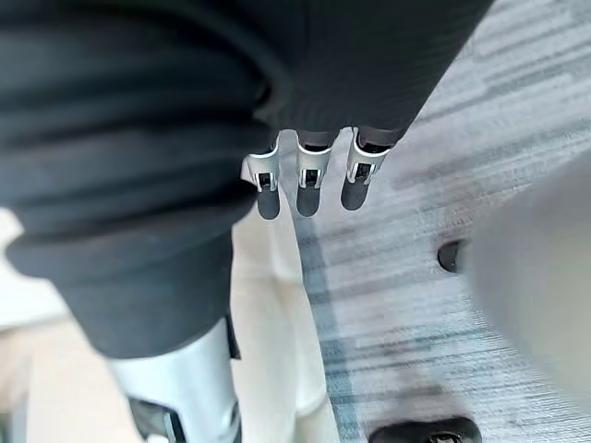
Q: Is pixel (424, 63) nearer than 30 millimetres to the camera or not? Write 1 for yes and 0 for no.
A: 0
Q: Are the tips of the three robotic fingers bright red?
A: No, they are dark grey or black.
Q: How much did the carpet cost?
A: The price of the carpet cannot be determined from the photo.
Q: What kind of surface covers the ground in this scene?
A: The ground is covered by a grey, streaked surface that resembles carpet.
